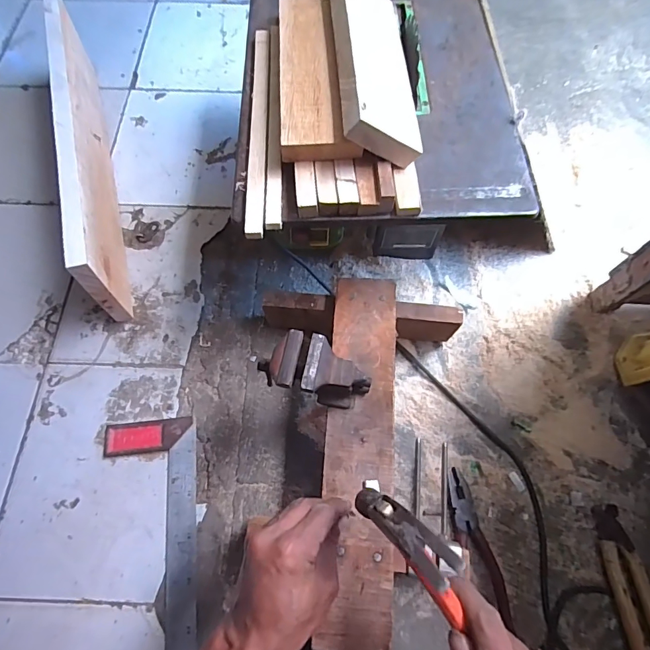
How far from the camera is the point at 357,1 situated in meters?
0.473

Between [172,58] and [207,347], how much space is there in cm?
66.8

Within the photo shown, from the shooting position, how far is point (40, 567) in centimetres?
50.8

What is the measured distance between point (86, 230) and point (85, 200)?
0.060 meters

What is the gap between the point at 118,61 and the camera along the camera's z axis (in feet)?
2.801

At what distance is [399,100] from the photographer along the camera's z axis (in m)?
0.448

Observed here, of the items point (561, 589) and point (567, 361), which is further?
point (567, 361)

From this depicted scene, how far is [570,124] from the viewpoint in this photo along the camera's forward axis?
2.681 feet

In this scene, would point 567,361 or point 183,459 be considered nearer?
point 183,459

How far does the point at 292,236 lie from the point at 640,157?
716mm

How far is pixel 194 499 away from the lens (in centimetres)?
54.3

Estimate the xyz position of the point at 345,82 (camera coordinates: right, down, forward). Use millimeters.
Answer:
(21, -251, 428)

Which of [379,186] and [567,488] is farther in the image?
[567,488]

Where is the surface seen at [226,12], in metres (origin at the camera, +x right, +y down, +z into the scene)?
(-0.227, -0.718, 0.939)

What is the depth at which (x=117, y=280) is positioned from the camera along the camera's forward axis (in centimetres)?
60.7

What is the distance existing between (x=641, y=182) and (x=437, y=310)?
518mm

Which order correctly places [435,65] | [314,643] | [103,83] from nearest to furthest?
[314,643], [435,65], [103,83]

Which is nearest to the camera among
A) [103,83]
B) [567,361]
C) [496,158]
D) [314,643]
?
[314,643]

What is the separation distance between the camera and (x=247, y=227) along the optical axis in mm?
432

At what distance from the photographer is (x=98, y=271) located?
1.774 ft

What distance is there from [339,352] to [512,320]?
12.30 inches

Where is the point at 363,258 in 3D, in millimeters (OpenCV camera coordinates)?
(64, -112, 698)

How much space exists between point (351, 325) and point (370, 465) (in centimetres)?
17.1
